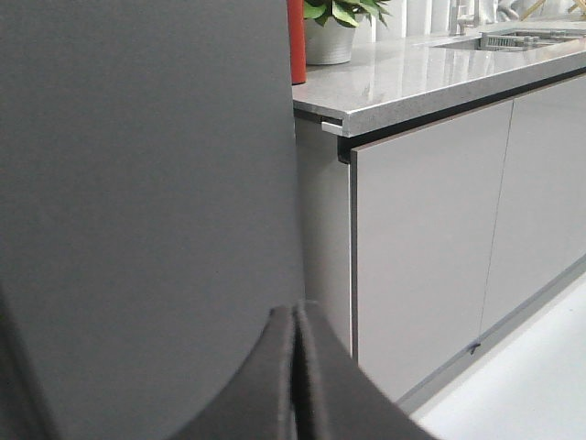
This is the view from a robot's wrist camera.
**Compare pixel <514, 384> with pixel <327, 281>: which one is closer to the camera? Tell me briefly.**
The nearer one is pixel <327, 281>.

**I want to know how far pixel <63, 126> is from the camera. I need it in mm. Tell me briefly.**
About 446 mm from the camera.

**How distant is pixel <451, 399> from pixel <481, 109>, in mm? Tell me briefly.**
Roughly 764 mm in a straight line.

